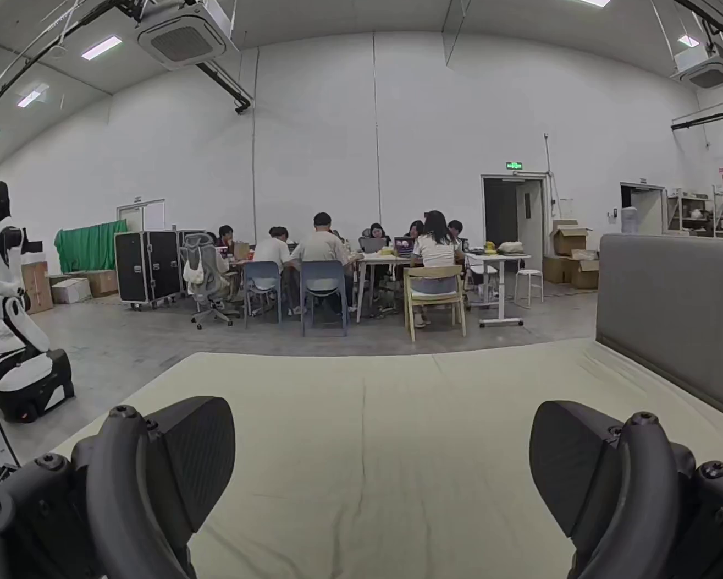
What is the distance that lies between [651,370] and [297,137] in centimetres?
637.9

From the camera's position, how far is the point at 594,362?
1.00 metres

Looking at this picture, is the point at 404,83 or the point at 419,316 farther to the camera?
the point at 404,83

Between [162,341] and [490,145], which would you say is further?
[490,145]

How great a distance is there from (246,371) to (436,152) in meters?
5.61

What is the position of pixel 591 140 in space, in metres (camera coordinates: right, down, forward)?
(5.189, -3.279, 5.224)

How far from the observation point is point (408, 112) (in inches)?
214.60

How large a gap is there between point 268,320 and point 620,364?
378.5cm

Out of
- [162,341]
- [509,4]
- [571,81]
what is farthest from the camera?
[571,81]

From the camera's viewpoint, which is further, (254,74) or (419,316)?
(254,74)

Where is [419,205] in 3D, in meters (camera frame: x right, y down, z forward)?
(1.105, -1.620, 5.786)

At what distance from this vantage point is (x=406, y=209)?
5.82 m

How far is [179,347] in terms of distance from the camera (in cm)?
290.7

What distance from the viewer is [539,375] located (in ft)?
3.31

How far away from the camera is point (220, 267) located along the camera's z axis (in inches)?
143.32

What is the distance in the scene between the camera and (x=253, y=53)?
17.600 ft

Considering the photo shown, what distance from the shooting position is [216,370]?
1268 mm

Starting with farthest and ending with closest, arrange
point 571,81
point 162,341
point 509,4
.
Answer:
point 571,81 > point 509,4 > point 162,341

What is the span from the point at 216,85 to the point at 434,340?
6928 millimetres

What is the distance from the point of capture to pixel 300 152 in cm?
574.1

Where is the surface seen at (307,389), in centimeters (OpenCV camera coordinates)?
(-19.9, 36.3, 109.5)

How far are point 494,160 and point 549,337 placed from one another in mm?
4310

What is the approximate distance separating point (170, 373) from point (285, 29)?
675.3 centimetres
